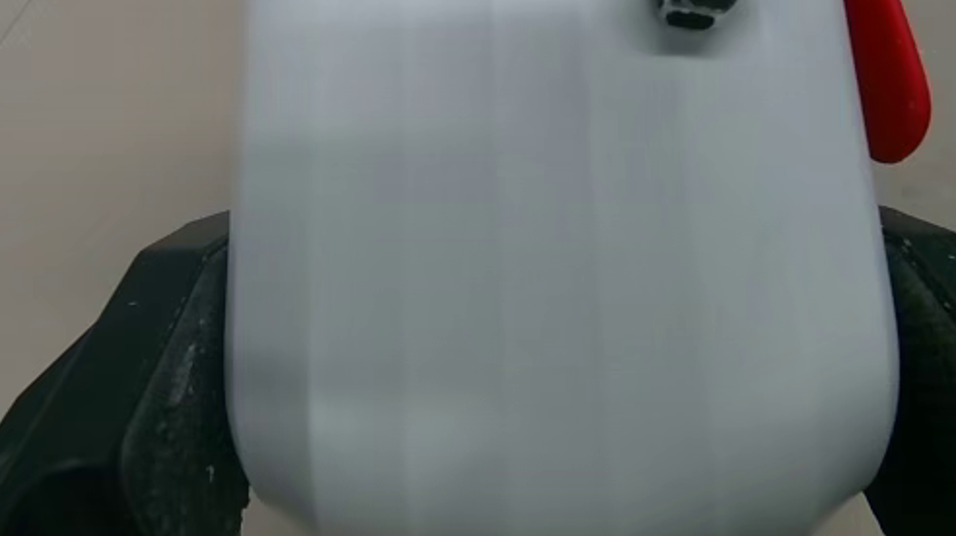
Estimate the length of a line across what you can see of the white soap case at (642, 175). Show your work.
Real size ~ 5.7 cm
Opposite edges: (238, 175), (871, 175)
Apparent size = 871 - 238 = 633 px
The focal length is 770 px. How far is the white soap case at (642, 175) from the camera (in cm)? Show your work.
Depth = focal length * real size / apparent size = 770 * 5.7 / 633 = 6.9 cm
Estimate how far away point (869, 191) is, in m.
0.069
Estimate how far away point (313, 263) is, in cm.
6.5
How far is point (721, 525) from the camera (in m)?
0.060
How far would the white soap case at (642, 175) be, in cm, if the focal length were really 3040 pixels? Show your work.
Depth = focal length * real size / apparent size = 3040 * 5.7 / 633 = 27.4 cm
